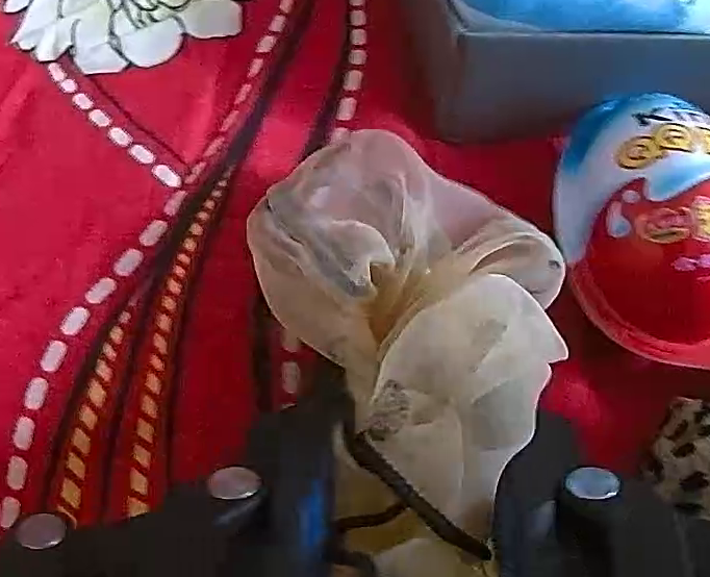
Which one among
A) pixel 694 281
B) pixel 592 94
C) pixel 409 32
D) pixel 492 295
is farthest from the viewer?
pixel 409 32

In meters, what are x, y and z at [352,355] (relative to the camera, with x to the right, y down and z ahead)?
(0.000, 0.011, 0.102)

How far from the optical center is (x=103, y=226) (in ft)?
0.446

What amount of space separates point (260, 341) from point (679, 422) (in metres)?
0.088

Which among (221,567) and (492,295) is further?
(492,295)

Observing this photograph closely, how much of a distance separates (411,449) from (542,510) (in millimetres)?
20

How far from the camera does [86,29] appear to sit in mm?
158

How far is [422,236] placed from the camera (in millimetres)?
106

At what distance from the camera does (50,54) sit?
15.4 centimetres

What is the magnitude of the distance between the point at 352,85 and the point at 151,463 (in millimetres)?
106

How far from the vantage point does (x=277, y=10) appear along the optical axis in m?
0.170

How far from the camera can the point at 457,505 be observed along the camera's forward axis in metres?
0.086

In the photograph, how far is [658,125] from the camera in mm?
125

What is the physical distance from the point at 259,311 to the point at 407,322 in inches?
1.96

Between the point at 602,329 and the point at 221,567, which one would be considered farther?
the point at 602,329

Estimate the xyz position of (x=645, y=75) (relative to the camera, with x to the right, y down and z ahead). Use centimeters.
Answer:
(7.3, -5.3, 14.4)

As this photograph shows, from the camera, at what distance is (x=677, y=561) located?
0.211 feet

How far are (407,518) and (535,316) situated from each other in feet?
0.117

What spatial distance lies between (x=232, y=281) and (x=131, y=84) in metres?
0.061

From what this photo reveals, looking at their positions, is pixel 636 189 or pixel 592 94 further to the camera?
pixel 592 94

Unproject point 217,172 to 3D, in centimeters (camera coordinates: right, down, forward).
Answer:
(-3.2, -2.6, 14.6)

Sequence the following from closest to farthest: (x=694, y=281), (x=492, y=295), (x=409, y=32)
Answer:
(x=492, y=295)
(x=694, y=281)
(x=409, y=32)

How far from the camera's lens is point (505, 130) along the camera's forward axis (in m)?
0.158
